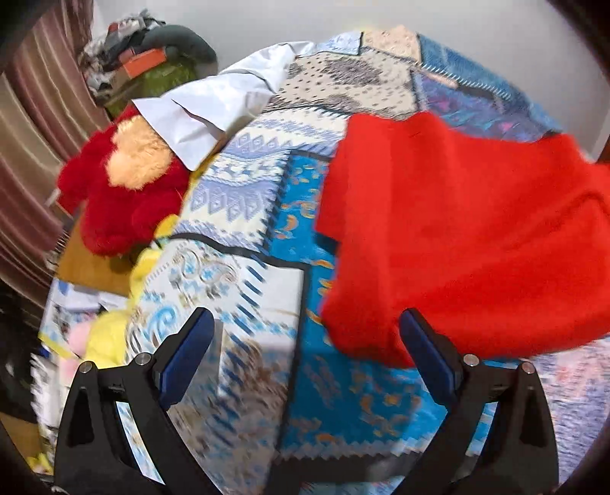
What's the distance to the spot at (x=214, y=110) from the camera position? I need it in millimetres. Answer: about 300 mm
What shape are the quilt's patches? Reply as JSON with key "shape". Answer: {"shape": "rectangular"}
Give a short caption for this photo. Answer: Robot gripper over a cloth-topped bed
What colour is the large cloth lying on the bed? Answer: The large cloth on the bed is red.
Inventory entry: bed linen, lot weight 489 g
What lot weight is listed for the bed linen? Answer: The listed lot weight is 489 g.
